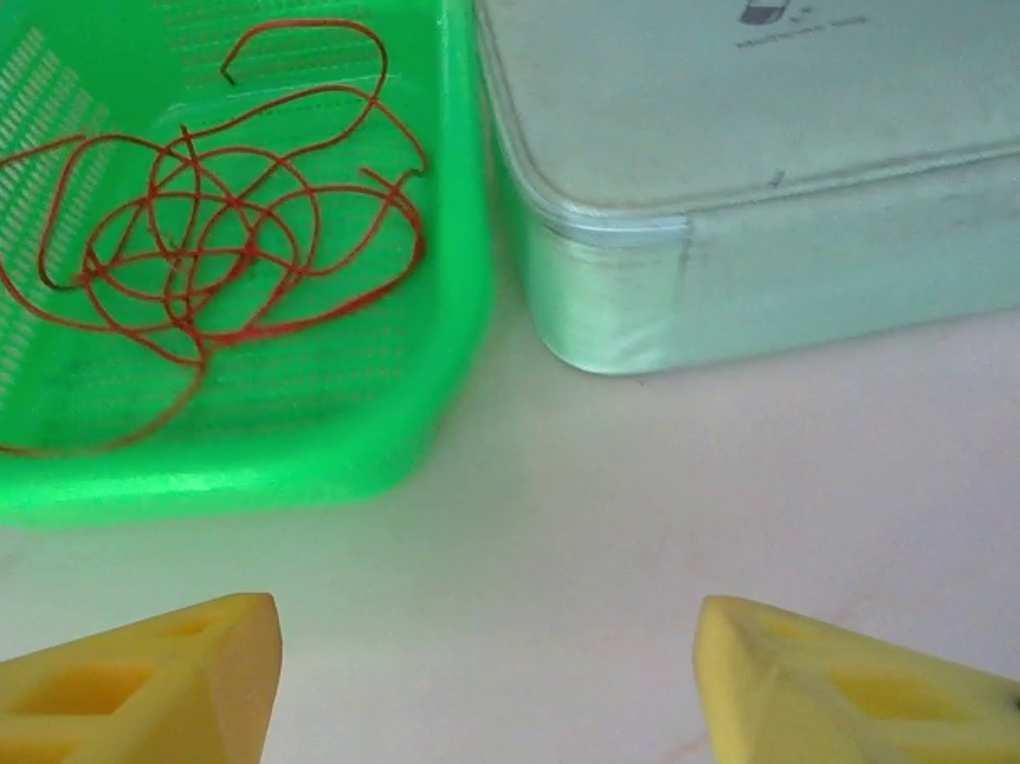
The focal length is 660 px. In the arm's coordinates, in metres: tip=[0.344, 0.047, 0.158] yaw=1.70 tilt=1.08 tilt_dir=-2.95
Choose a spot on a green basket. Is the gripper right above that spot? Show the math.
Green basket: at (449, 326)
Going straight down, the gripper lands at: (536, 754)
Gap right in the picture ≈ -0.016 m
Gap up in the picture ≈ 0.100 m
Picture right, in the arm's axes = (cos(yaw), sin(yaw)) = (cos(1.70), sin(1.70)) = (-0.129, 0.992)
Picture up, in the arm's axes = (-sin(yaw), cos(yaw)) = (-0.992, -0.129)
Move = gap right · picture right + gap up · picture up = -0.016 · (-0.129, 0.992) + 0.100 · (-0.992, -0.129) = (-0.097, -0.029) m
Target = tip + move = (0.344, 0.047) + (-0.097, -0.029) = (0.247, 0.018) m
Length of the move = √((-0.097)² + (-0.029)²) = 0.101 m
Lined up (within 0.02 m)? 0.101 ≥ 0.02, so no
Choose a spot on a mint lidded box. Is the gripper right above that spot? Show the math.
Mint lidded box: at (735, 158)
Going straight down, the gripper lands at: (536, 754)
Gap right in the picture ≈ 0.081 m
Gap up in the picture ≈ 0.171 m
Picture right, in the arm's axes = (cos(yaw), sin(yaw)) = (cos(1.70), sin(1.70)) = (-0.129, 0.992)
Picture up, in the arm's axes = (-sin(yaw), cos(yaw)) = (-0.992, -0.129)
Move = gap right · picture right + gap up · picture up = 0.081 · (-0.129, 0.992) + 0.171 · (-0.992, -0.129) = (-0.180, 0.058) m
Target = tip + move = (0.344, 0.047) + (-0.180, 0.058) = (0.164, 0.105) m
Length of the move = √((-0.180)² + 0.058²) = 0.189 m
Lined up (within 0.02 m)? 0.189 ≥ 0.02, so no
